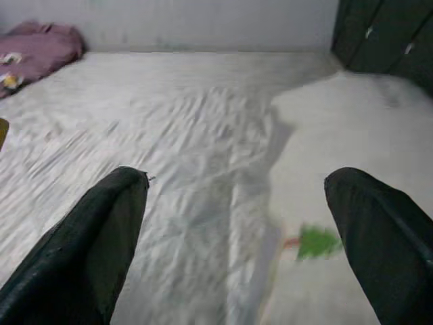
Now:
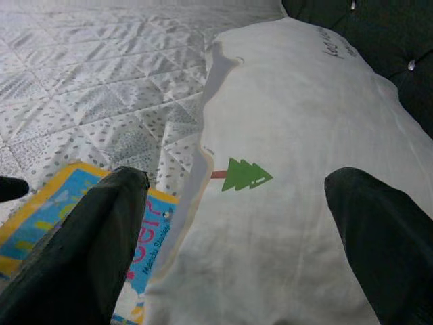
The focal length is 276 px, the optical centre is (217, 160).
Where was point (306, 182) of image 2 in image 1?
hidden
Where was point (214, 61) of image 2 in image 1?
[272, 125]
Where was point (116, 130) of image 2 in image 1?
[189, 198]
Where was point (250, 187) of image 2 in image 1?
[327, 253]
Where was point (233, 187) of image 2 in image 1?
[309, 255]
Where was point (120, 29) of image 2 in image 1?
[185, 105]
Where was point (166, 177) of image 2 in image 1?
[238, 242]
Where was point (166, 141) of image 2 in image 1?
[235, 205]
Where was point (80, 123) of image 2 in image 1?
[160, 194]
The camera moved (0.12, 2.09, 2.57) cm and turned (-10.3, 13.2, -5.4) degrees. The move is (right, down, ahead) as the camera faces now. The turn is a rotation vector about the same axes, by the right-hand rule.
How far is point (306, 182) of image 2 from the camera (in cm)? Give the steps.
Match in image 1: hidden, so can't triangulate
Depth ≈ 25.4 cm
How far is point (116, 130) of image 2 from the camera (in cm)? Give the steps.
Match in image 1: (189, 198)
Lens distortion: small
Corrected for the turn = (189, 198) rotated by (10.3, -13.2, 5.4) degrees = (121, 143)
Disparity in y = 143 - 130 = 13 px
Pixels from centre = 143 - 160 = -17 px
Depth = (focal length × move down - pixels from centre × move ahead) / disparity = (276 × 2.09 - (-17) × 2.57) / 13 = (576.84 - (-43.69)) / 13 = 620.53 / 13 = 47.7 cm
